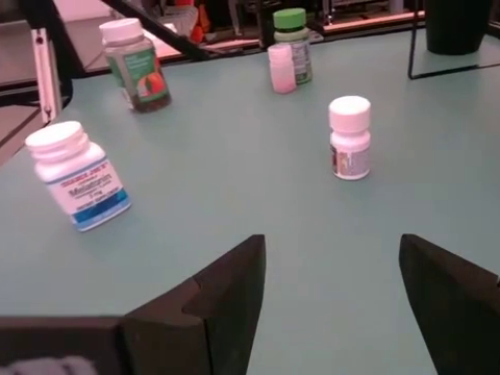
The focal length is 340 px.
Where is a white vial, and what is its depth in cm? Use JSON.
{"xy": [74, 170], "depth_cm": 26.3}
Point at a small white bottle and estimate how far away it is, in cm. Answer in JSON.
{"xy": [280, 52], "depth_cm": 45.3}
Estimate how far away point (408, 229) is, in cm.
25.3
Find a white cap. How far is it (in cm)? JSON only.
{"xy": [350, 107], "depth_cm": 27.7}
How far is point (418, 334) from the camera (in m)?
0.191
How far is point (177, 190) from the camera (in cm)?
32.4
